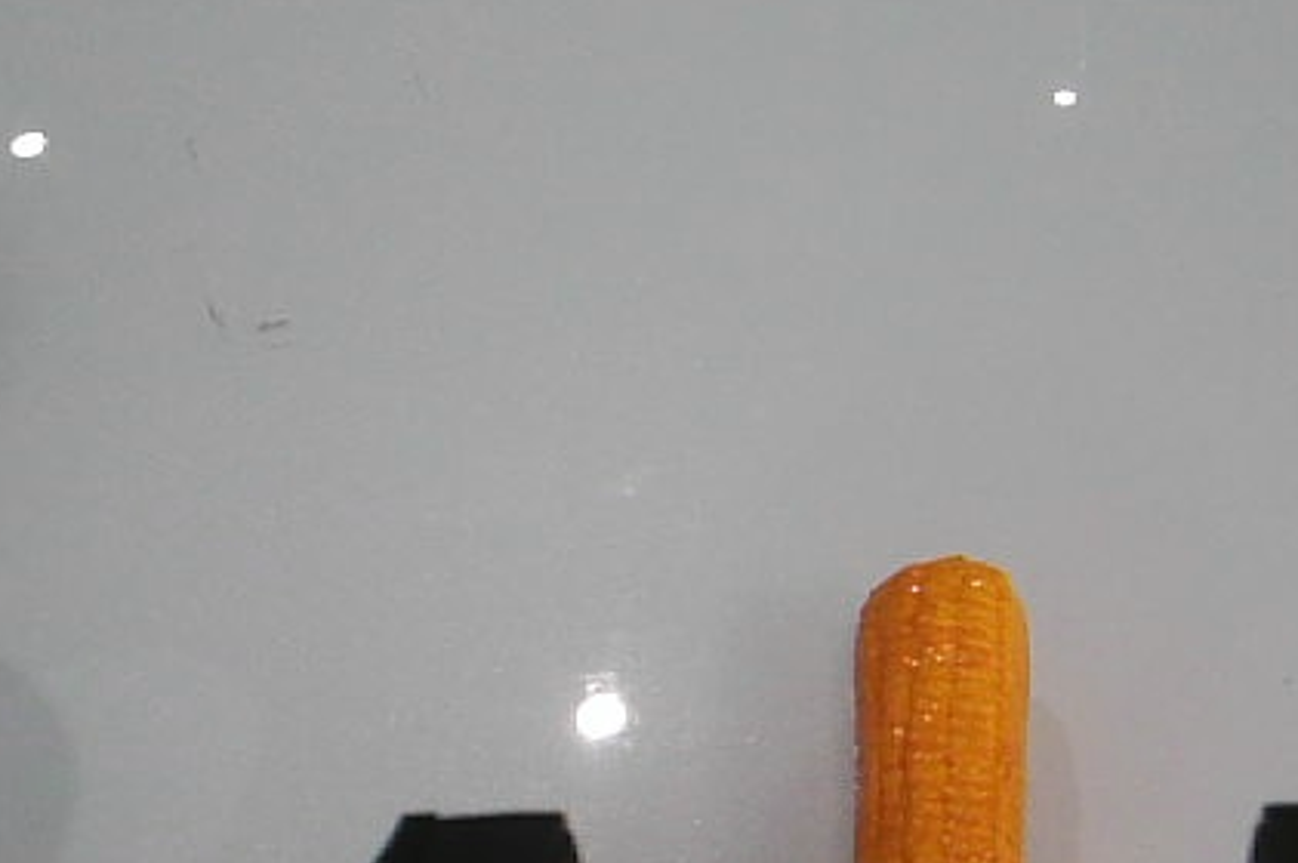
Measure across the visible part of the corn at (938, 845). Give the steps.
True span ≈ 3.7 cm
Edges: (858, 844), (1022, 847)
Apparent span = sqrt((1022 - 858)^2 + (847 - 844)^2) = 164 px
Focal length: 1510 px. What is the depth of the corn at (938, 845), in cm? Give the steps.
Distance from the camera = focal length * true span / apparent span = 1510 * 3.7 / 164 = 34.1 cm
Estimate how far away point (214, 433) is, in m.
0.479
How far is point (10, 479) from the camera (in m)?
0.471
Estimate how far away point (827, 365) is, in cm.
48.6
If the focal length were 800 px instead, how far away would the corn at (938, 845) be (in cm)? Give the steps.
Distance from the camera = focal length * true span / apparent span = 800 * 3.7 / 164 = 18.0 cm
